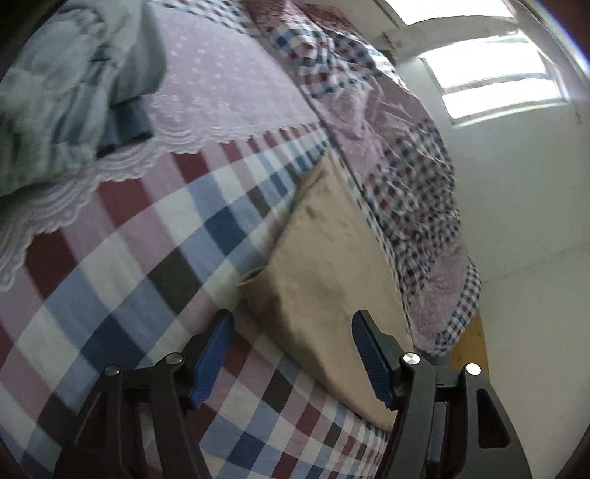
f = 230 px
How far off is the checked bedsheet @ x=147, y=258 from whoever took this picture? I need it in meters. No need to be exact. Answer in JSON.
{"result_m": 0.09}
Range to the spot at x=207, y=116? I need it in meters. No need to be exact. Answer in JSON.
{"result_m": 0.14}
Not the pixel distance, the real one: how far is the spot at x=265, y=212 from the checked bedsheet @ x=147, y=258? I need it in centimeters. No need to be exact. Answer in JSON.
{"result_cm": 11}
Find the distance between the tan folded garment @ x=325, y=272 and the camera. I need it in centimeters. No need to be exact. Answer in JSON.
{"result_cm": 20}
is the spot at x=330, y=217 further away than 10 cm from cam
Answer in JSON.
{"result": true}
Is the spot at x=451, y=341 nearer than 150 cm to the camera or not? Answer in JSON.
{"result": true}
